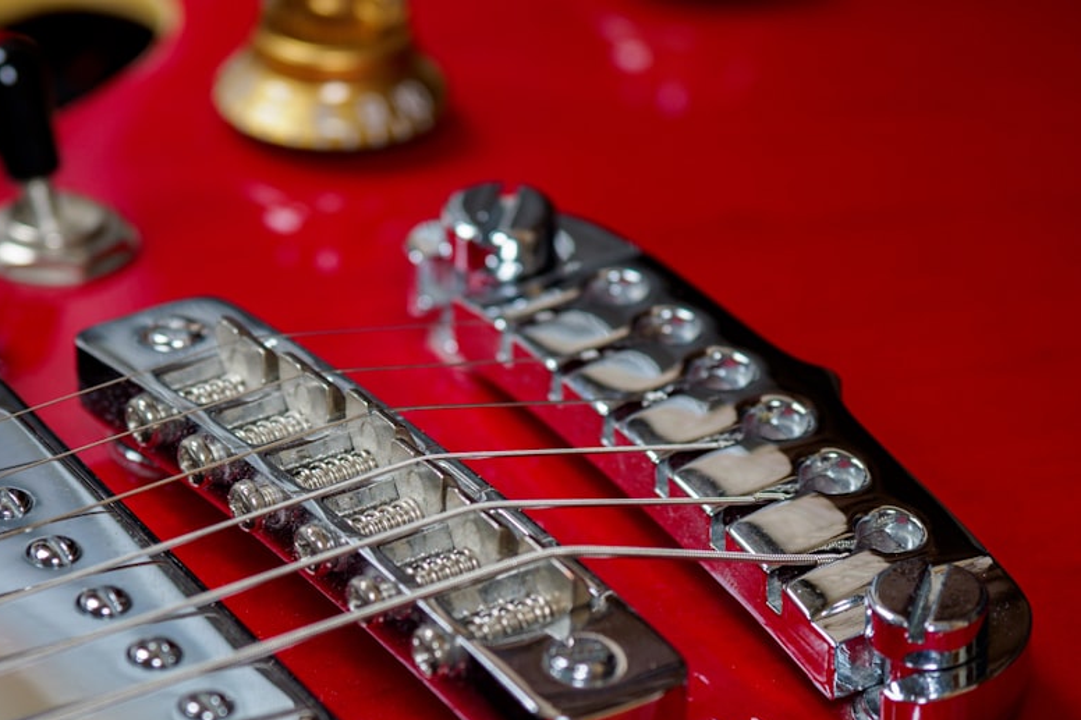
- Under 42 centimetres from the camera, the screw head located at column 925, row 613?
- yes
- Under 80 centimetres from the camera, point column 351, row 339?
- yes
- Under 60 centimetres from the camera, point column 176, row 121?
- yes
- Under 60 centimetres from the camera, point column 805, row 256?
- yes
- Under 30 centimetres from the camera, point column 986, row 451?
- no
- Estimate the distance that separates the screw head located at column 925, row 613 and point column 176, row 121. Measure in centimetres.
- 19 centimetres
